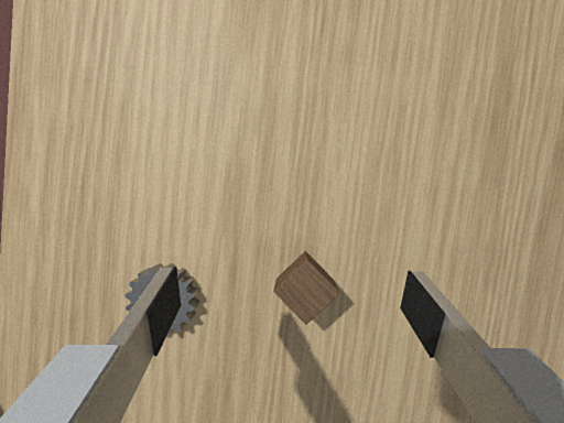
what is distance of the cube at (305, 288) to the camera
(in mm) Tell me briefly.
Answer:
Estimated at 206 mm.
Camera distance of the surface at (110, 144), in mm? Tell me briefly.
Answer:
241 mm or so.
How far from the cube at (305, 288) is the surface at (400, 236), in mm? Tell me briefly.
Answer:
About 92 mm, straight-line.
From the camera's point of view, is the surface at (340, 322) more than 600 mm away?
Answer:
nope
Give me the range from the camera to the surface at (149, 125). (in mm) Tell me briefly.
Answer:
239 mm or so.
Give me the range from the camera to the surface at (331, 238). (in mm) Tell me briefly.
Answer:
238 mm or so.
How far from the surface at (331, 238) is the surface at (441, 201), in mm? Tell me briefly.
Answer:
Looks like 94 mm.
